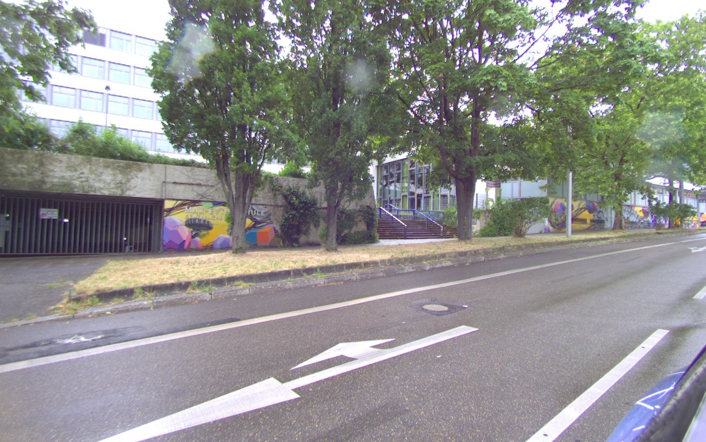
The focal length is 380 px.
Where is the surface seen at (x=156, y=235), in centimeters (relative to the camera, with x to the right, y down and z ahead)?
(-943, 67, 1800)

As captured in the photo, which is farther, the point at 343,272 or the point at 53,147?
the point at 53,147

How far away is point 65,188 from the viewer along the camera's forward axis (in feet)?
49.0

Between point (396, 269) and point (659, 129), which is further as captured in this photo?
point (659, 129)

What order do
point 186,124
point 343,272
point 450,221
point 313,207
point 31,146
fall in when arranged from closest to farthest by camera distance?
point 343,272 < point 186,124 < point 31,146 < point 313,207 < point 450,221

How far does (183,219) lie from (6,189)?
631 centimetres

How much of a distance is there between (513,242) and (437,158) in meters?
7.91

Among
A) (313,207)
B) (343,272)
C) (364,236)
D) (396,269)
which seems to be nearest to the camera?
(343,272)

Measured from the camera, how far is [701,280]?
918 cm

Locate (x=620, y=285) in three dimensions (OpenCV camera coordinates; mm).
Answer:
(5930, 1362, 8576)

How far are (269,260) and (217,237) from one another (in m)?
9.09

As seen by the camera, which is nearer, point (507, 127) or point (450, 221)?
point (507, 127)

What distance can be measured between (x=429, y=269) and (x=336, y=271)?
297 centimetres

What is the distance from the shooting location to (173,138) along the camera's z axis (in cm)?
1202

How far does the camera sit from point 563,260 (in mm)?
13031

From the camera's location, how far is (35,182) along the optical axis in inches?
567

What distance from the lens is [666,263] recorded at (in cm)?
1275

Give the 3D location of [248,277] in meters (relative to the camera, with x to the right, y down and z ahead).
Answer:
(-2.25, 1.17, 8.13)

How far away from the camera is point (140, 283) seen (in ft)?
22.9

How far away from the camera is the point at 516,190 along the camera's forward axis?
36.7m

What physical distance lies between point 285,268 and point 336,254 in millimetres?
3462

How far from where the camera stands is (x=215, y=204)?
59.5 feet

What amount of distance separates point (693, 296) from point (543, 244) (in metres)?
10.5
